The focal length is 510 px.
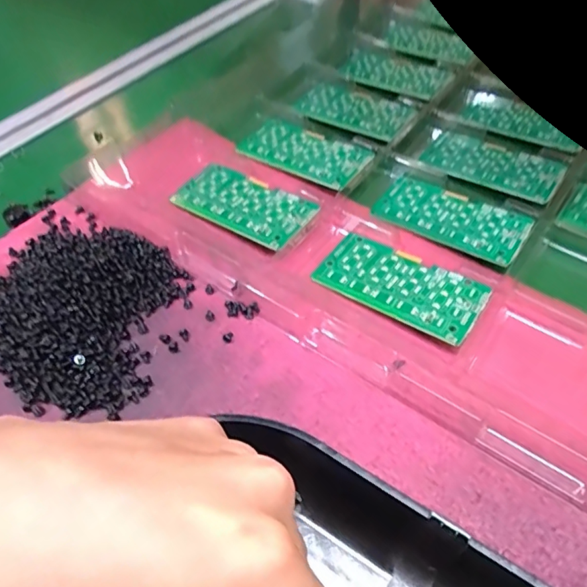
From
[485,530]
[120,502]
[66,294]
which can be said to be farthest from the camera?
[66,294]

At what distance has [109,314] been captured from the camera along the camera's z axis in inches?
11.39

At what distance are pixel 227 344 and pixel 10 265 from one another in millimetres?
151

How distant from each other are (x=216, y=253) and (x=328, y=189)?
8.9 cm

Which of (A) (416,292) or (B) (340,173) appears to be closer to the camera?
(A) (416,292)

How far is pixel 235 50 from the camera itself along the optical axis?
48.1 cm

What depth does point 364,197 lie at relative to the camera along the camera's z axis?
0.349 metres

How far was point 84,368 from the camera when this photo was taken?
0.886 feet

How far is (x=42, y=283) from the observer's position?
0.958 feet

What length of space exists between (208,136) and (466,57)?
9.68 inches

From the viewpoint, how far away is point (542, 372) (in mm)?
272

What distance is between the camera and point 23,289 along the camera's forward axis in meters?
0.295

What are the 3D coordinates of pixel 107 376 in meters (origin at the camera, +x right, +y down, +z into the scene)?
(-0.098, 0.044, 0.270)

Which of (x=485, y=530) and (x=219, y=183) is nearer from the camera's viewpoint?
(x=485, y=530)

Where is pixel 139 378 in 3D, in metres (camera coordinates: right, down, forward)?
(-0.081, 0.045, 0.272)

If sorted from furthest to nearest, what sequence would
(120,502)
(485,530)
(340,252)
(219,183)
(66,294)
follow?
(219,183) → (340,252) → (66,294) → (485,530) → (120,502)

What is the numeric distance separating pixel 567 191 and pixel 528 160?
36mm

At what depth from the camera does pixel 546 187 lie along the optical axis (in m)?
0.351

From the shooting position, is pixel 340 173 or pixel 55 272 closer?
pixel 55 272

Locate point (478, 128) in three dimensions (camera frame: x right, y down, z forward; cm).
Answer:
(14.5, -12.9, 40.3)

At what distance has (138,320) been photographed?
0.961 ft

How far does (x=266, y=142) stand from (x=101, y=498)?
12.03 inches

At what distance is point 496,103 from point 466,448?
1.002ft
